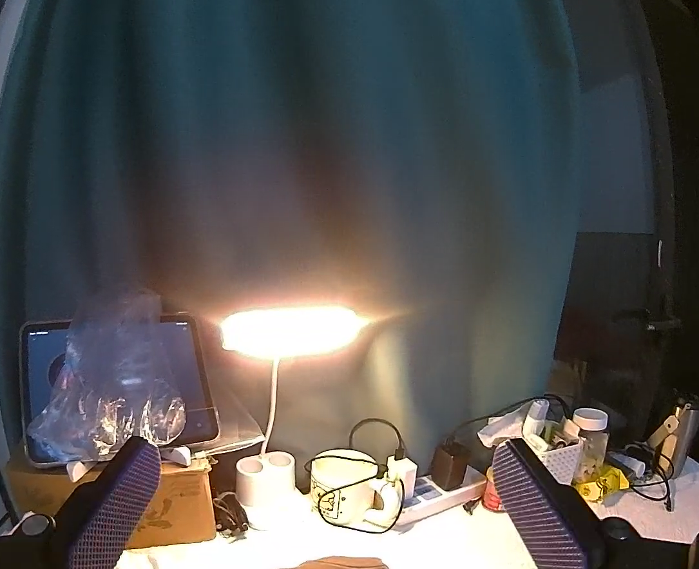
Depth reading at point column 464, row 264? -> about 49.8 centimetres
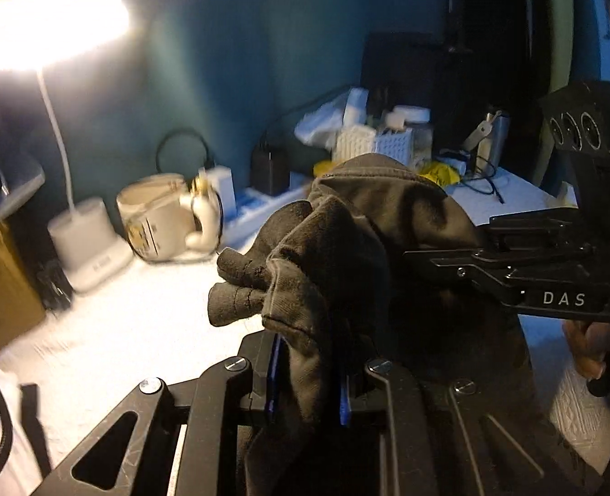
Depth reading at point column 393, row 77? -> about 45.5 centimetres
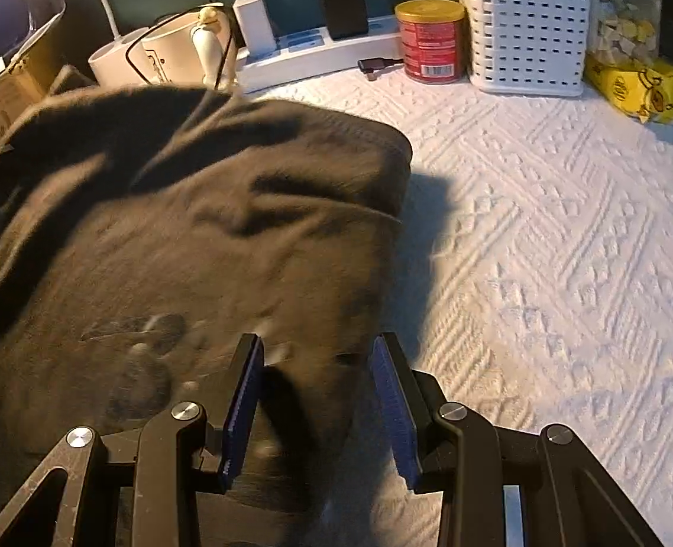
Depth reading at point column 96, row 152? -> about 17.4 centimetres
